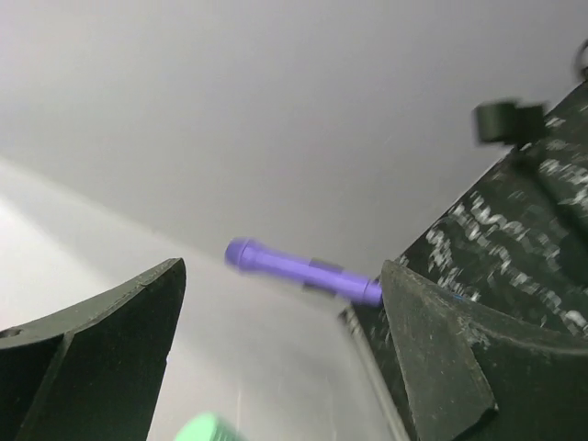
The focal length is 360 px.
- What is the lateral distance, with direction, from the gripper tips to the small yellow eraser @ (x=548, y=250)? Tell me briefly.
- This photo doesn't show any small yellow eraser.
